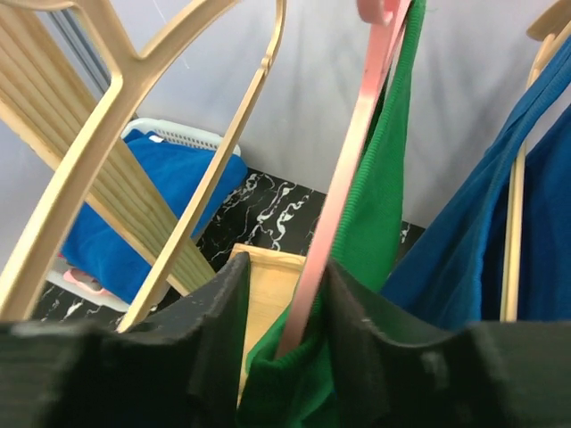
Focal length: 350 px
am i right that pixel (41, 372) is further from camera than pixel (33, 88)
no
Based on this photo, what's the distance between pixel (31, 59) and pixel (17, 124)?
~3.4 centimetres
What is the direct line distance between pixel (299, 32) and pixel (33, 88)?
~32.5 centimetres
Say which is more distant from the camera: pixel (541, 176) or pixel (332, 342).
pixel (541, 176)
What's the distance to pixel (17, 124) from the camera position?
~18.1 centimetres
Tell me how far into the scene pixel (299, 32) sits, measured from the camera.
~42.4 centimetres
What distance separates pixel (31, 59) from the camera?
~17.6 centimetres
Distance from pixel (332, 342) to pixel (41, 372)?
~10.0 centimetres
